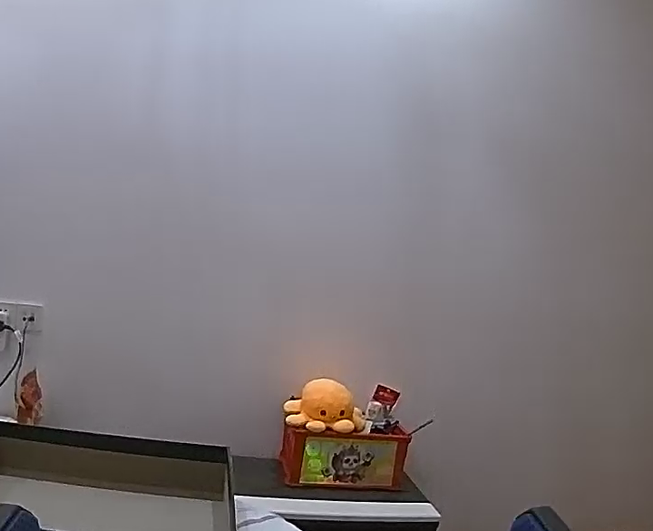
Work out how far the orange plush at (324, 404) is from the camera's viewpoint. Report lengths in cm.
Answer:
140.1cm
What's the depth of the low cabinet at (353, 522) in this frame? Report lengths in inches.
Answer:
48.7in
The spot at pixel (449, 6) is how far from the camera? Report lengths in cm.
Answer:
167.4cm
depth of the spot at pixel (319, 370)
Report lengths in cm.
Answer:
160.4cm
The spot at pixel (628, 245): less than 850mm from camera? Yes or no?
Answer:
No
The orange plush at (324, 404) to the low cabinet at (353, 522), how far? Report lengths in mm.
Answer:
312mm
